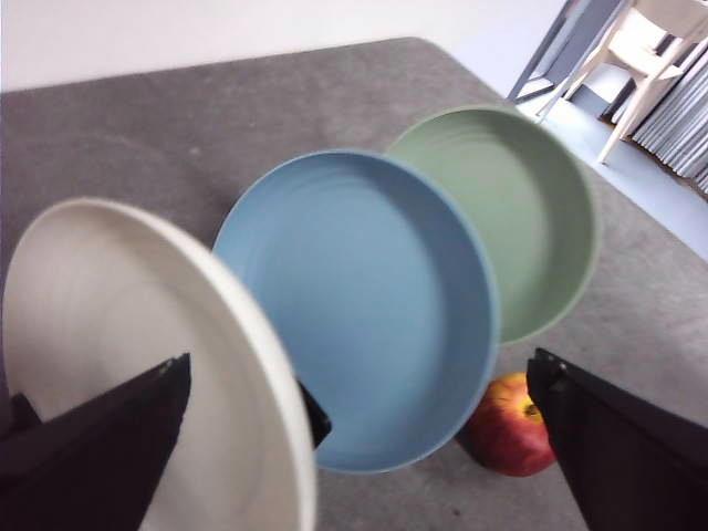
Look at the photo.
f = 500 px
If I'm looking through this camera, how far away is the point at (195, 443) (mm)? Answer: 240
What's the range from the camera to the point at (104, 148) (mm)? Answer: 467
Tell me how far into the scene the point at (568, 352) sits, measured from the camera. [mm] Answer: 520
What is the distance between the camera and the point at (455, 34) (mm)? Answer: 1011
